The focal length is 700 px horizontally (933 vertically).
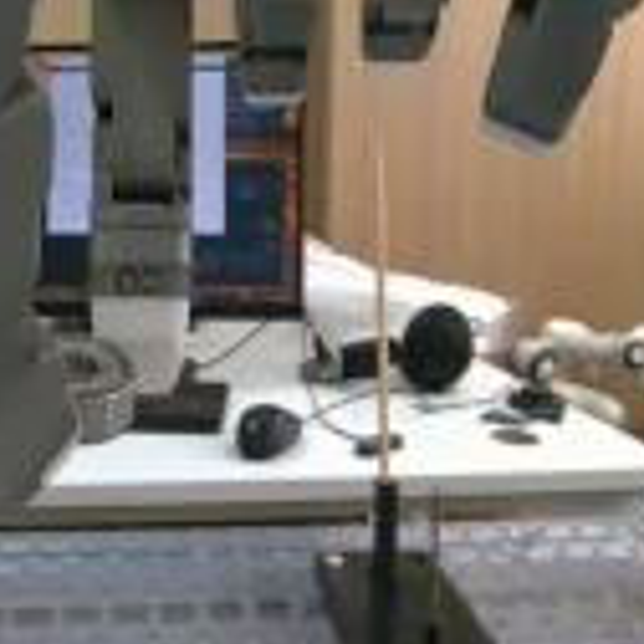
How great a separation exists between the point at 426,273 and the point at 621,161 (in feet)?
2.825

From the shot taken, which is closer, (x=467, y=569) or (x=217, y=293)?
(x=467, y=569)

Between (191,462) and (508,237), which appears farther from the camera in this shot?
(508,237)

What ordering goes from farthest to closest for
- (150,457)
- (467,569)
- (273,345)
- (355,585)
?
(273,345), (150,457), (467,569), (355,585)

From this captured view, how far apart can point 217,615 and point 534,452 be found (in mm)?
580

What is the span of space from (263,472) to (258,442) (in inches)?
1.46

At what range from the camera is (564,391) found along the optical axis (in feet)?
8.721

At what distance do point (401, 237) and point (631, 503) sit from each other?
1.907 m

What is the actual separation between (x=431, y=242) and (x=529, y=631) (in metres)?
2.412

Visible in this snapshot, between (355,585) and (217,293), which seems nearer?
(355,585)

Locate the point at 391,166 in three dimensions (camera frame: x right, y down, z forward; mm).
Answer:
(251, -438, 2667)

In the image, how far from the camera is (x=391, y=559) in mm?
384

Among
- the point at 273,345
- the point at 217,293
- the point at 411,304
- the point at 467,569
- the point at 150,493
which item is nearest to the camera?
the point at 467,569

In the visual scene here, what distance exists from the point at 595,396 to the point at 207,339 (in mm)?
1809

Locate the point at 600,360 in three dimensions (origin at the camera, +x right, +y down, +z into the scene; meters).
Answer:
(1.007, 0.106, 2.700)

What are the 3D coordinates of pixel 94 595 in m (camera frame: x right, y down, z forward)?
(-0.119, 0.109, 0.357)

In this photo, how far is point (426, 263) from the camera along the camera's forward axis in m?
2.727

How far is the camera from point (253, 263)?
1.062 metres

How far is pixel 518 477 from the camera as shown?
0.791 metres

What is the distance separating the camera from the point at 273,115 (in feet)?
3.507

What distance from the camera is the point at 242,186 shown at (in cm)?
106.4

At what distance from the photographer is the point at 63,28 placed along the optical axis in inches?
100.35

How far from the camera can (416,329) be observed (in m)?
1.083
